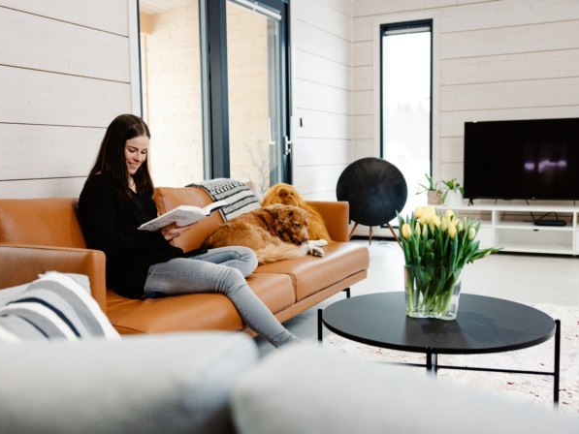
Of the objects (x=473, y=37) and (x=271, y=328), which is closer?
(x=271, y=328)

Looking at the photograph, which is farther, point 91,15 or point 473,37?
point 473,37

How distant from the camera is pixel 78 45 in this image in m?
3.04

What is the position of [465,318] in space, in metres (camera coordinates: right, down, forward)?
(0.61, 0.35, 2.17)

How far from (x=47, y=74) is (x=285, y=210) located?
1389 millimetres

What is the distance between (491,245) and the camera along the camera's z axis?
565cm

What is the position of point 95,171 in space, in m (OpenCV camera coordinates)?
(-0.81, -0.19, 2.59)

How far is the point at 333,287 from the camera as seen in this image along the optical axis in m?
3.43

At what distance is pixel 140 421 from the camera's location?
47cm

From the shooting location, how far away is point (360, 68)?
6726 millimetres

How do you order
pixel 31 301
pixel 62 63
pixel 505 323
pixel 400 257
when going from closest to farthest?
pixel 31 301
pixel 505 323
pixel 62 63
pixel 400 257

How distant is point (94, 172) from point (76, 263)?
820 mm

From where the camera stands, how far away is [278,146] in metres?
5.38

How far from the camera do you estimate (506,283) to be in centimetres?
444

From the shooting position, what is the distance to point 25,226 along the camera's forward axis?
7.53 ft

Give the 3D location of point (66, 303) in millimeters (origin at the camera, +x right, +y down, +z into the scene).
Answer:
(-313, 122, 863)

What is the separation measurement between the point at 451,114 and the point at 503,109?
50cm

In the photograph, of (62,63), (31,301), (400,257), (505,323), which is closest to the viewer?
(31,301)

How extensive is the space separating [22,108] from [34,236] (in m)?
0.76

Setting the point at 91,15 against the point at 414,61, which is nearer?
the point at 91,15

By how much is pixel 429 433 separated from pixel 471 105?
612 cm

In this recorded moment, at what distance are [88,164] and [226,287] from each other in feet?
3.87

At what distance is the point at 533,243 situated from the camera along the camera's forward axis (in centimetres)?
580
